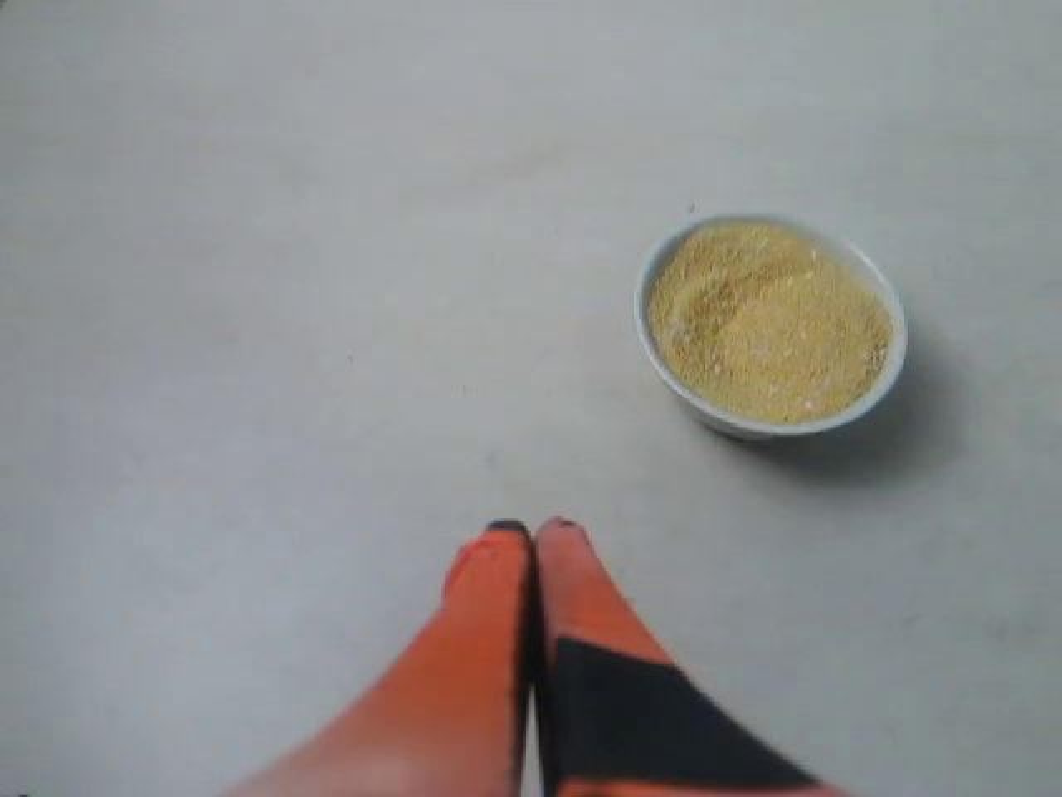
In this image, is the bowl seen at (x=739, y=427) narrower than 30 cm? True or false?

true

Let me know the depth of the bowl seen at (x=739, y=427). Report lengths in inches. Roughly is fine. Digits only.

14

